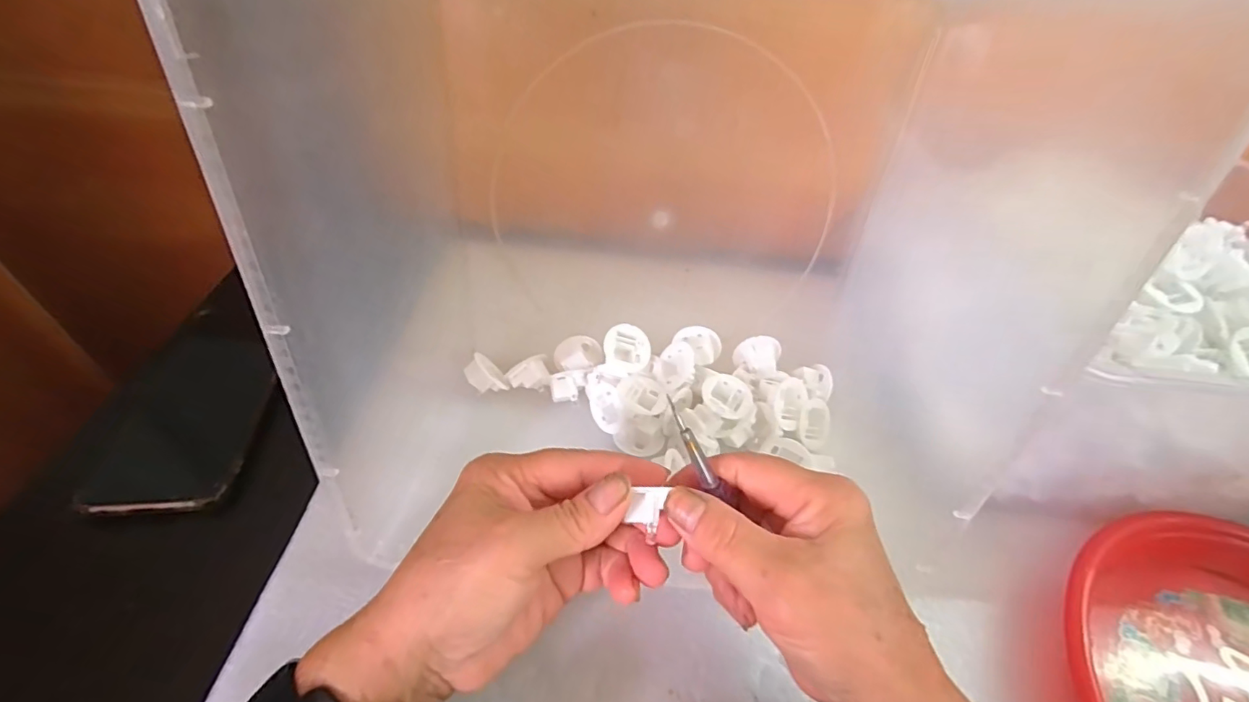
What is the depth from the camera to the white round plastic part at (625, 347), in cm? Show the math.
Opposite edges: (622, 323), (622, 377)
Real size across the line of sight ≈ 3.6 cm
Apparent size = 377 - 323 = 54 px
Focal length ≈ 530 px
Distance = focal length × real size / apparent size = 530 × 3.6 / 54 = 35.3 cm
